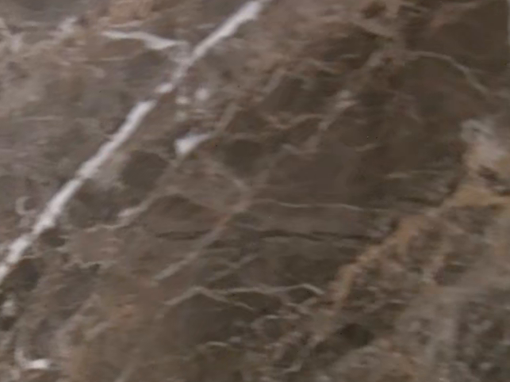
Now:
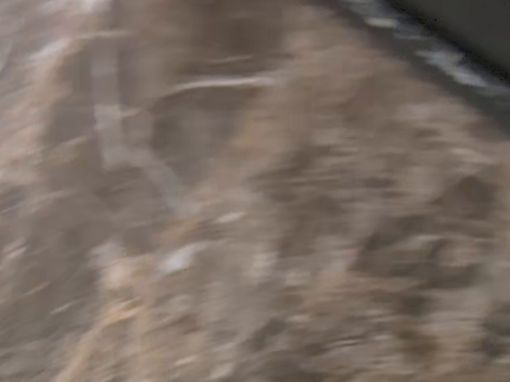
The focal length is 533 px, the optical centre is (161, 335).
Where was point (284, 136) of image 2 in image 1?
out of view
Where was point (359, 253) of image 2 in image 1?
out of view
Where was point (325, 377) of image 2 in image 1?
out of view
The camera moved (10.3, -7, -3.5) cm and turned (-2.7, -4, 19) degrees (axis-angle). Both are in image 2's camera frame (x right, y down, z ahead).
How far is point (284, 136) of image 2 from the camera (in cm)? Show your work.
In image 1: out of view, so can't triangulate
Depth by eye ≈ 16.3 cm
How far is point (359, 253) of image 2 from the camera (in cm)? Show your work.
In image 1: out of view, so can't triangulate
Depth by eye ≈ 15.2 cm
